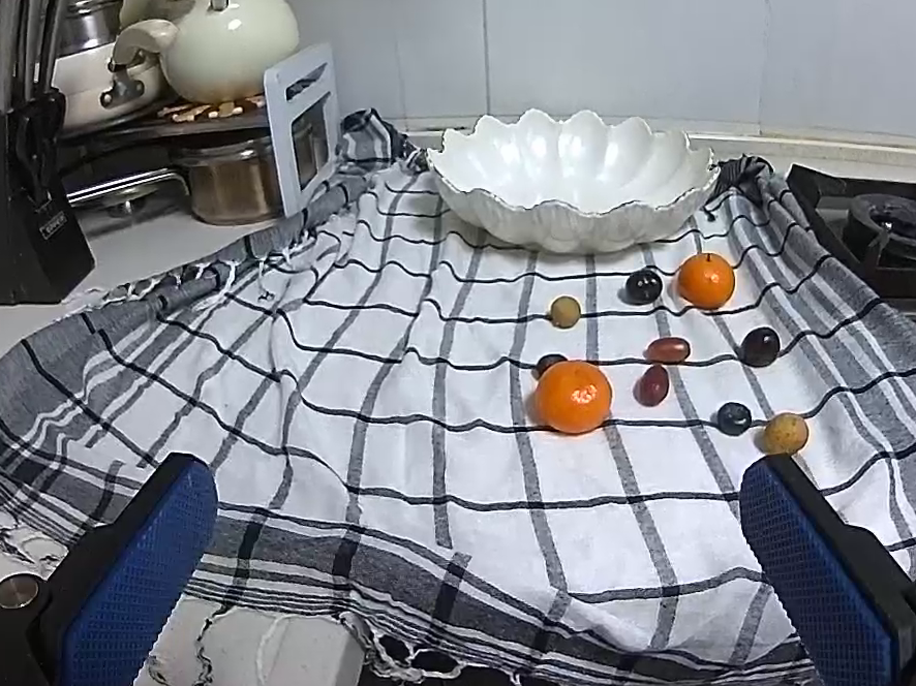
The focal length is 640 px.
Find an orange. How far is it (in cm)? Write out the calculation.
Position in the image: (574, 393)
Opposite edges: (536, 397), (611, 397)
Span in the image = 611 − 536 = 75 px
Actual span ≈ 4.4 cm
Depth = focal length × actual span ÷ span in the image = 640 × 4.4 ÷ 75 = 37.5 cm
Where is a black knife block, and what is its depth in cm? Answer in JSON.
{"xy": [10, 229], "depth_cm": 47.7}
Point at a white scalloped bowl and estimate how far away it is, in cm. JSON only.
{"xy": [545, 174], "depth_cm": 69.7}
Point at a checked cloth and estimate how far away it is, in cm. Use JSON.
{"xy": [343, 365], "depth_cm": 43.5}
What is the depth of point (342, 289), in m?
0.523
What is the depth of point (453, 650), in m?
0.279
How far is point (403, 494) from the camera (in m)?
0.329
